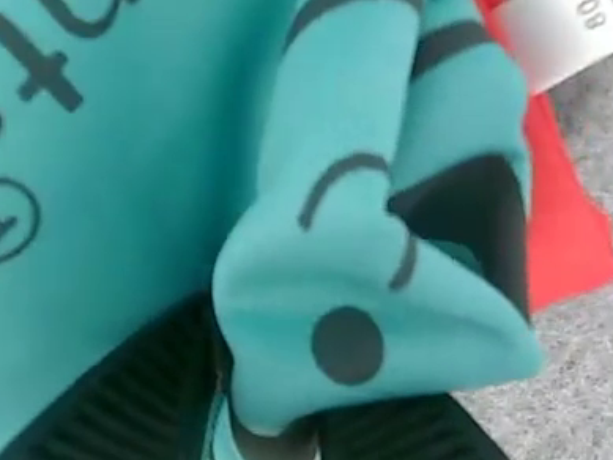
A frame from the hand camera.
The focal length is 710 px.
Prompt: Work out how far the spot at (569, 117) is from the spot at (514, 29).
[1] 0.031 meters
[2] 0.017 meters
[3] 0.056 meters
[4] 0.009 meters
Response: [1] 0.031 meters

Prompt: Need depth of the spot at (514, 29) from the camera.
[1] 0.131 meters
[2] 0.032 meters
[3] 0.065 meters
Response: [1] 0.131 meters

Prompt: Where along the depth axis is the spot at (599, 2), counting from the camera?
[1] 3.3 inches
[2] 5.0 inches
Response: [2] 5.0 inches

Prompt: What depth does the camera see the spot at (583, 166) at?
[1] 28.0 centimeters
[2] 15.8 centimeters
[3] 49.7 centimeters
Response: [2] 15.8 centimeters

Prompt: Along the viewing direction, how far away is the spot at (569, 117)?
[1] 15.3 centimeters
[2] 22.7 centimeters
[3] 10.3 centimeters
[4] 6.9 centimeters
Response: [1] 15.3 centimeters

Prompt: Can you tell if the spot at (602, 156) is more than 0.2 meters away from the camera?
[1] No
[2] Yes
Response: [1] No

